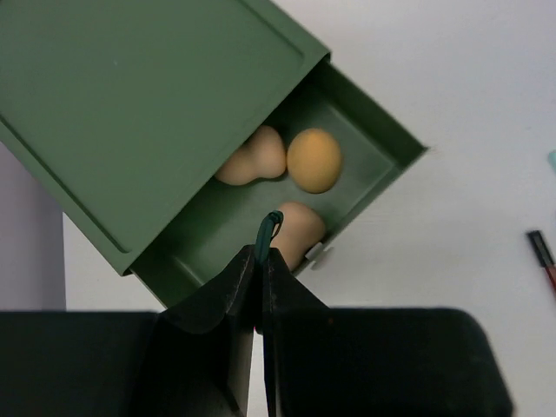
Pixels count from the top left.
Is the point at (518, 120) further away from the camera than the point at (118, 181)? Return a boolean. true
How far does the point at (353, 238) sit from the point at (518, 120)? About 225 mm, straight-line.
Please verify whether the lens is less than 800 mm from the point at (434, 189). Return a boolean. true
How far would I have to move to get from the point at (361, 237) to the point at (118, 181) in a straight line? approx 276 mm
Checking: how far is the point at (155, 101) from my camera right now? 211 mm from the camera.
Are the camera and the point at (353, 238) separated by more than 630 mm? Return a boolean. false
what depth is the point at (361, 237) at Around 397 mm.
